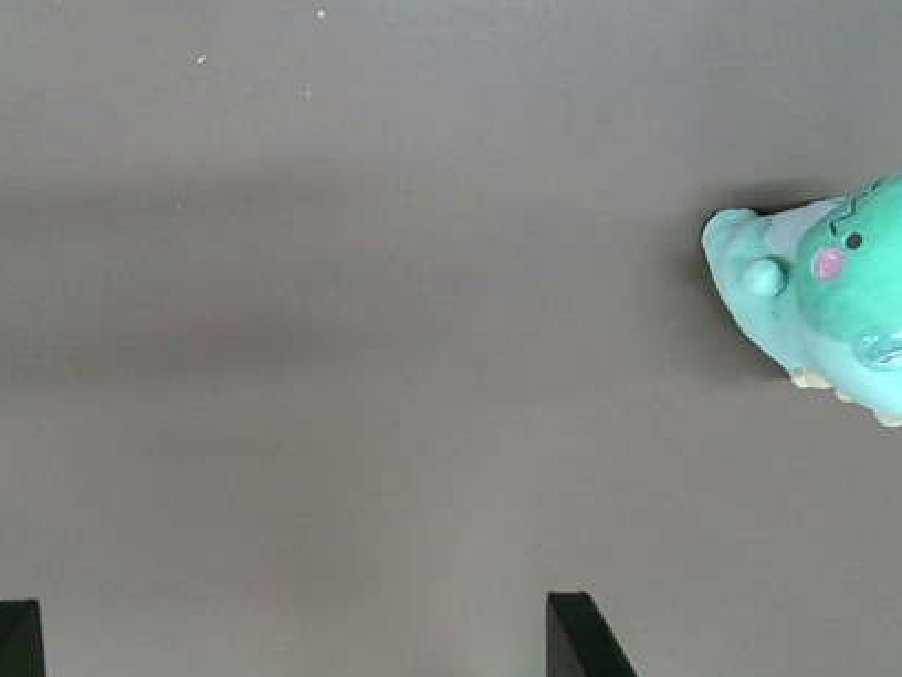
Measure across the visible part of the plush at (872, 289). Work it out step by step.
Actual size: about 12.3 cm
Edge pixels: (852, 194), (900, 424)
Apparent size = sqrt((900 - 852)^2 + (424 - 194)^2) = 235 px
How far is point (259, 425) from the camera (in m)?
0.625
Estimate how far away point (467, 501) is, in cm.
63.6
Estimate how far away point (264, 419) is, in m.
0.624
